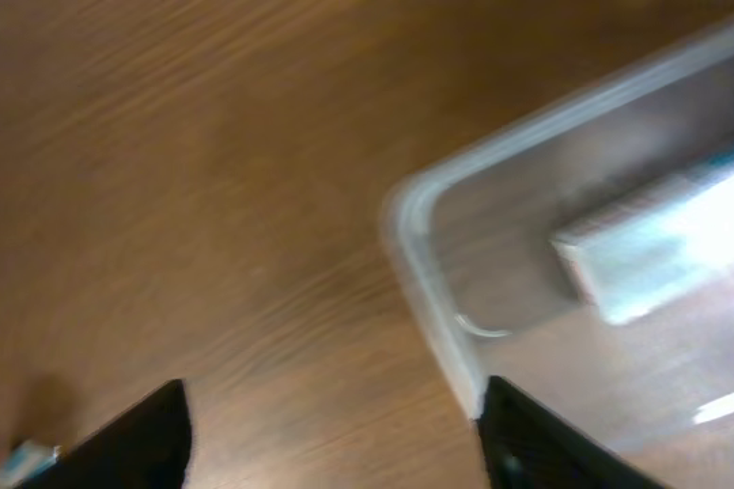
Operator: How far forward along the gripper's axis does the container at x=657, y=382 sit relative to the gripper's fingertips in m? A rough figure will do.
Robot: 0.14 m
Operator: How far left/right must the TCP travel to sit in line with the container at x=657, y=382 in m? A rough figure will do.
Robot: 0.20 m right
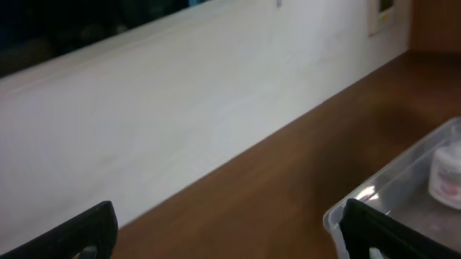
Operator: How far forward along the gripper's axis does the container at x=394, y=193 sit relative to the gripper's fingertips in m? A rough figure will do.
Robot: 0.23 m
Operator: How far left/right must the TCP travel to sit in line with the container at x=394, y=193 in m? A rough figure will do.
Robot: 0.27 m right
